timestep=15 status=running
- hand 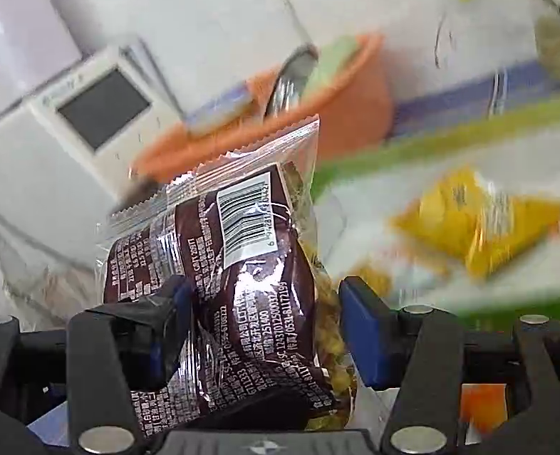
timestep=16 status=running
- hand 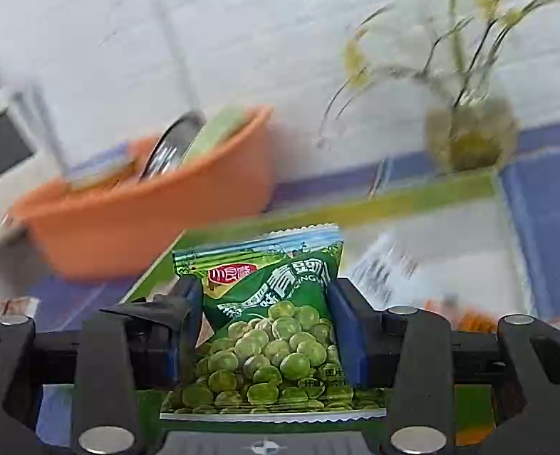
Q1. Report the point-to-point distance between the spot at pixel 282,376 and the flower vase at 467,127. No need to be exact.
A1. around 0.48 m

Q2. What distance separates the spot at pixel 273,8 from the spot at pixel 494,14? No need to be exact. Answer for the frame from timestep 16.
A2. around 0.30 m

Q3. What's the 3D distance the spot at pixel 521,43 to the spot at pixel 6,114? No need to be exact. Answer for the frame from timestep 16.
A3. around 0.79 m

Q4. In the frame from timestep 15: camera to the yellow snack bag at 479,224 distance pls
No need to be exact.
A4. around 0.34 m

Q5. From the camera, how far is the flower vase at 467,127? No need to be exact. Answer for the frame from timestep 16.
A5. around 0.54 m

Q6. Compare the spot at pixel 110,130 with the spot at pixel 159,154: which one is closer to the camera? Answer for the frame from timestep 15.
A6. the spot at pixel 159,154

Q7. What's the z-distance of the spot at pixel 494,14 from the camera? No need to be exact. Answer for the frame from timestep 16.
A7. around 0.46 m

